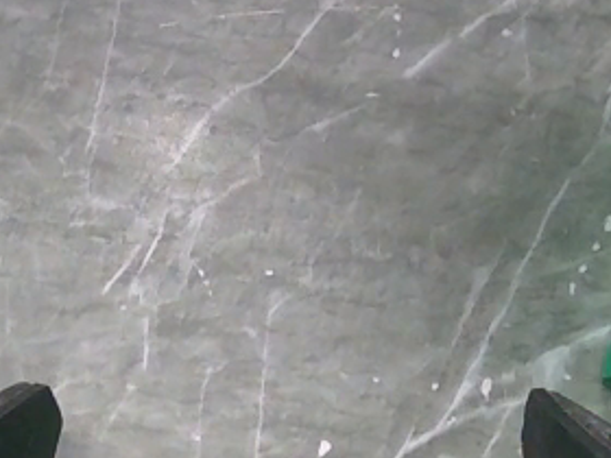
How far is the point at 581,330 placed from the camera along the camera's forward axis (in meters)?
0.332

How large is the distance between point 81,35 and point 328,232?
131mm

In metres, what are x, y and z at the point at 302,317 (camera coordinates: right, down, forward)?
(-0.001, 0.035, 0.335)

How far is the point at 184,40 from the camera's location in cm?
36.2

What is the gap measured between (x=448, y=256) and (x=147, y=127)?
13.2 cm

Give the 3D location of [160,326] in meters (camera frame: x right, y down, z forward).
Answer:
(-0.057, 0.039, 0.335)

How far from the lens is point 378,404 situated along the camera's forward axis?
1.072 ft

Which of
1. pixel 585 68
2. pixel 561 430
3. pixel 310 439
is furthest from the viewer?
pixel 585 68

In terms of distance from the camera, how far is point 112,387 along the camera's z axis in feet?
1.083

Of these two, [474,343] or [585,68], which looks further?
[585,68]

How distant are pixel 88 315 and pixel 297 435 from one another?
3.73 inches

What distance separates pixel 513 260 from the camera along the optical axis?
339 mm

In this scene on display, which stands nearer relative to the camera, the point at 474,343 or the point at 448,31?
the point at 474,343

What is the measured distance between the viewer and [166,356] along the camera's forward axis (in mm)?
332

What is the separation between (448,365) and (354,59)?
130mm

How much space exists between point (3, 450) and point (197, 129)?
0.238 meters

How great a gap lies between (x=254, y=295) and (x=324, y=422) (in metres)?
0.057

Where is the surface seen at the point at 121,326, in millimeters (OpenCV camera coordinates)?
(-72, 39, 335)

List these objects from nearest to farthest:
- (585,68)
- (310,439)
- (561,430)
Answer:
(561,430), (310,439), (585,68)

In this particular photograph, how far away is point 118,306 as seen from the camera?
337mm

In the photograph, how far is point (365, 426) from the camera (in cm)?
32.5

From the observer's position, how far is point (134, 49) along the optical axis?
361 millimetres
